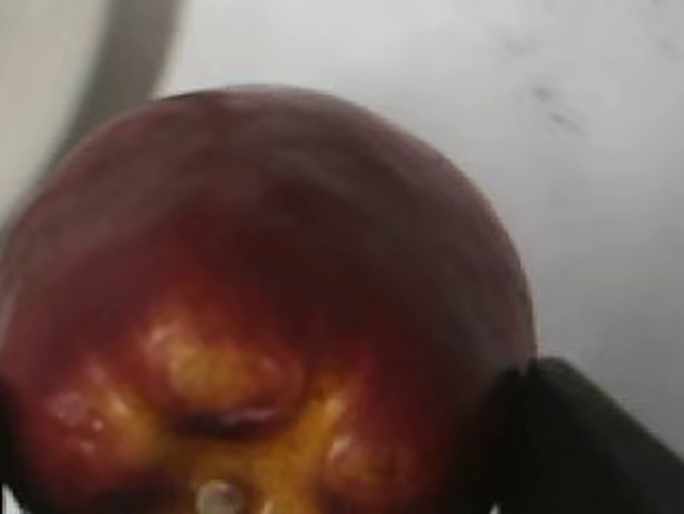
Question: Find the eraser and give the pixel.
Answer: I'd need a view that shows the eraser, and this one doesn't.

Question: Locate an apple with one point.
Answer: (259,370)

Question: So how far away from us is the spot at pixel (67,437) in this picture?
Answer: The camera is 101mm from the spot at pixel (67,437).

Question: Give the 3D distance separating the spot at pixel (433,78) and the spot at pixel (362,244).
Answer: Estimated: 126mm.

